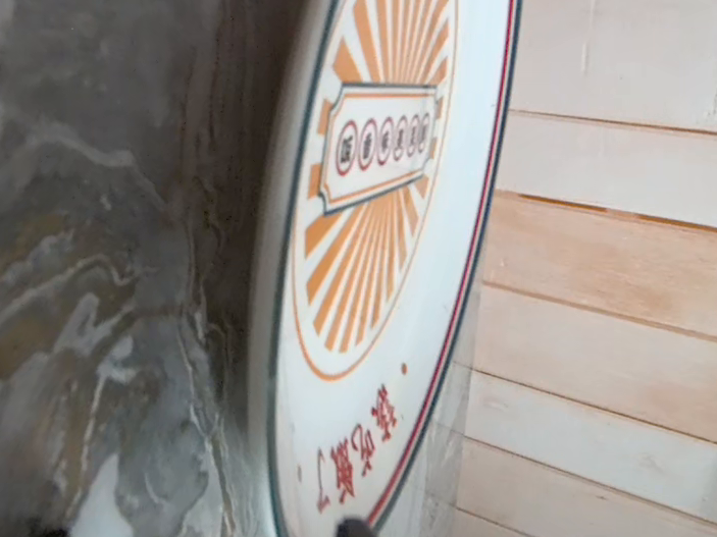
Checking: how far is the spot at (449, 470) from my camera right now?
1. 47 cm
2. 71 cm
1.
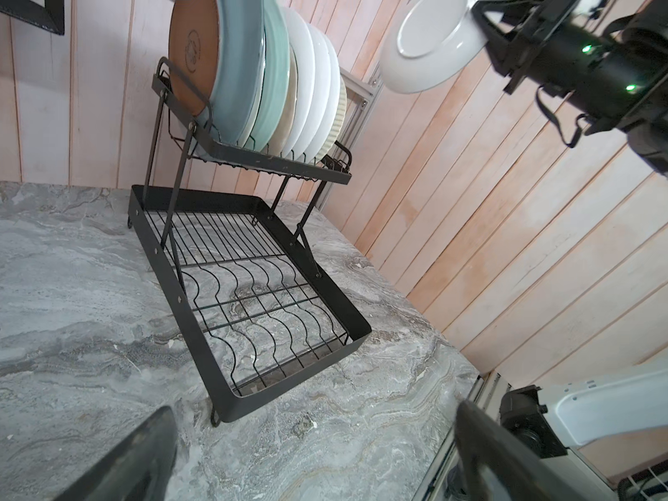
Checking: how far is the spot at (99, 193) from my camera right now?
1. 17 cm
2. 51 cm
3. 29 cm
2.
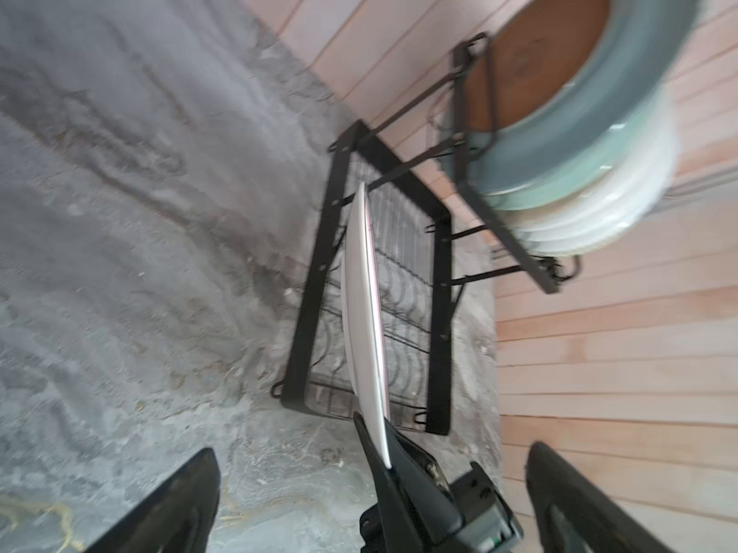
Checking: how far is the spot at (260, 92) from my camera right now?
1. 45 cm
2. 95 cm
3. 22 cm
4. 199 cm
1.
